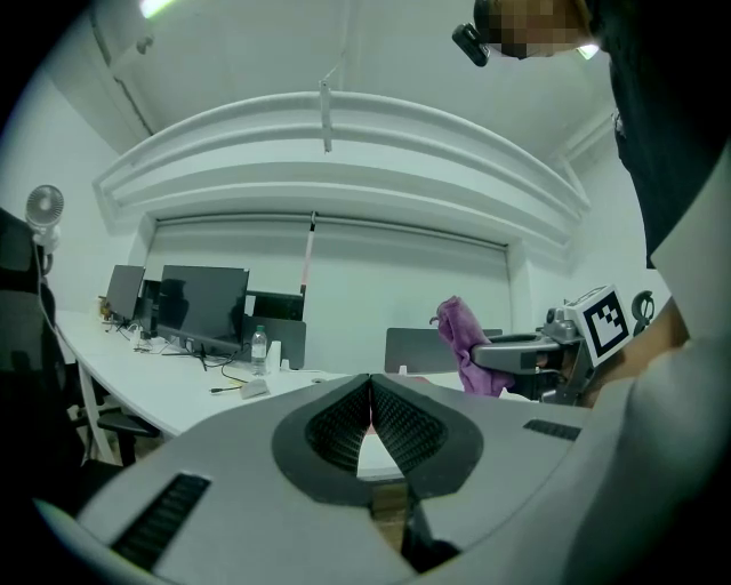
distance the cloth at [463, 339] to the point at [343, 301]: 0.973 metres.
